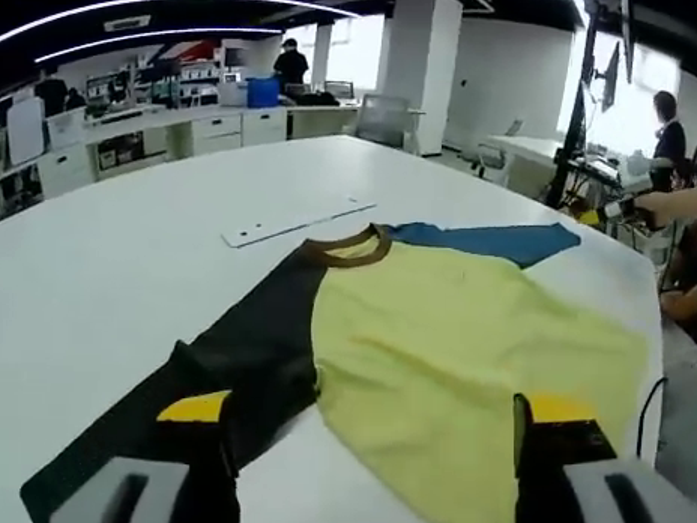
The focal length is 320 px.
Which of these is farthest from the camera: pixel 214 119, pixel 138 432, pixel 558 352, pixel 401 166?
pixel 214 119

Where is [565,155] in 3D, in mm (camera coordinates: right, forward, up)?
(714, 831, 358)

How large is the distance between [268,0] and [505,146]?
189.80 inches

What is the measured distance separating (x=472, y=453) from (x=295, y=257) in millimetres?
295

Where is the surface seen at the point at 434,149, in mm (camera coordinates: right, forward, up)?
(1316, 4568, 1739)

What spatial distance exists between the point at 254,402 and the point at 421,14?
485.1 centimetres

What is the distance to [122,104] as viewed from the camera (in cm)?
379.7

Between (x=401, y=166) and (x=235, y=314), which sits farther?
(x=401, y=166)

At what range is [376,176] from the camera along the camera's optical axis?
75.3 centimetres

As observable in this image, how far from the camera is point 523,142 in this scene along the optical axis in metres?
2.21

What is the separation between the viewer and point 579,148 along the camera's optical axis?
789mm

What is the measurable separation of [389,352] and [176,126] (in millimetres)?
2619

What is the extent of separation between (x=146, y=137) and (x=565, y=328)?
499.7cm

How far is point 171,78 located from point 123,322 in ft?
19.63

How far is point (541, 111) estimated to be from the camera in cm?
373.3

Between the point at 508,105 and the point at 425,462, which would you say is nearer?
the point at 425,462

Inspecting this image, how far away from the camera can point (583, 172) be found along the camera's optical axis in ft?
2.43

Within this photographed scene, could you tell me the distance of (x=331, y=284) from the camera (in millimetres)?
366

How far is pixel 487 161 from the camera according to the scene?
9.409 feet

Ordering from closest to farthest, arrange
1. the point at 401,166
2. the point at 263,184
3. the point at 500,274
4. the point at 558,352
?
the point at 558,352
the point at 500,274
the point at 263,184
the point at 401,166

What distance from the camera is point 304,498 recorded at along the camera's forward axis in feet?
0.54

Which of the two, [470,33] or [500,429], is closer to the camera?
[500,429]

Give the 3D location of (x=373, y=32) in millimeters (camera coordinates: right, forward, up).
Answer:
(365, 4646, 4152)
